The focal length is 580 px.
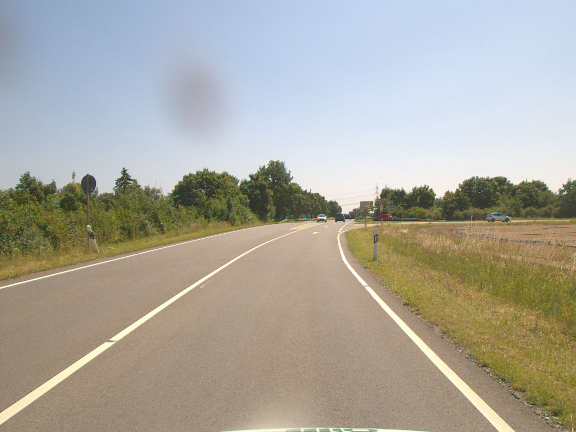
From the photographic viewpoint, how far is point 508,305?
10.1m

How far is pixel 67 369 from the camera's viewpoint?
18.6ft

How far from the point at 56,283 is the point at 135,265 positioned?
4125mm

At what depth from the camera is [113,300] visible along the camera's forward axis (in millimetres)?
10065

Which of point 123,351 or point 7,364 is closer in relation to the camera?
point 7,364

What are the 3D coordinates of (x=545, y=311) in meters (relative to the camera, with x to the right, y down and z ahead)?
(4.20, 1.49, 9.41)

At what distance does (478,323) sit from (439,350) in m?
2.28

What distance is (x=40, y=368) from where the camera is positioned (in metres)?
5.74

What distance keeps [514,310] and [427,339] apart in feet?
9.21

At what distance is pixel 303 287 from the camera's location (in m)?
12.2

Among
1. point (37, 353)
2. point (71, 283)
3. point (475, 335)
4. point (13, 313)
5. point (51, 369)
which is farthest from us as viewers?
point (71, 283)

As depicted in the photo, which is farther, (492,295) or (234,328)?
(492,295)

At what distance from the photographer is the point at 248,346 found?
271 inches

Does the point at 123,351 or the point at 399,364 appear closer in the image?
the point at 399,364

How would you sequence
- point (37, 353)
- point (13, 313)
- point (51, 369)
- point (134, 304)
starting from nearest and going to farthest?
point (51, 369), point (37, 353), point (13, 313), point (134, 304)

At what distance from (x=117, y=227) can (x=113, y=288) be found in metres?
21.5

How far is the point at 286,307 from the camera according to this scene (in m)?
9.52

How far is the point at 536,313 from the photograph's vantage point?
8790 mm

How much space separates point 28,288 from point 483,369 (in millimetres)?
9031

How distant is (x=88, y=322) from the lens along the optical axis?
8104 mm

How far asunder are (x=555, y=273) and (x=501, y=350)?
17.6ft

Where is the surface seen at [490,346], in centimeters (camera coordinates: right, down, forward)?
(245, 150, 700)

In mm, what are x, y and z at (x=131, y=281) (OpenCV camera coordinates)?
(-3429, 1371, 12864)
